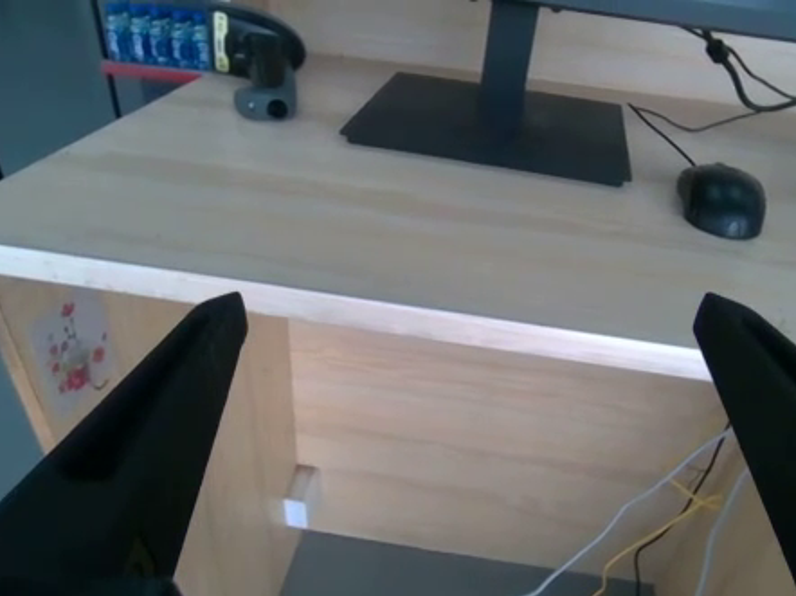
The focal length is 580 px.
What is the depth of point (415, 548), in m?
1.09
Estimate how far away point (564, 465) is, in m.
0.94
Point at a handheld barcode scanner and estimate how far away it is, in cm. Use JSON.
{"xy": [269, 72], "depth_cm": 46.5}
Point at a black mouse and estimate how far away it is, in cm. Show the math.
Pixel: (726, 198)
Edges: (676, 189), (764, 211)
Apparent size = √((764 - 676)² + (211 - 189)²) = 91 px
Real size ≈ 5.6 cm
Depth = focal length · real size / apparent size = 580 · 5.6 / 91 = 35.7 cm
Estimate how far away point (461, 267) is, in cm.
30.0
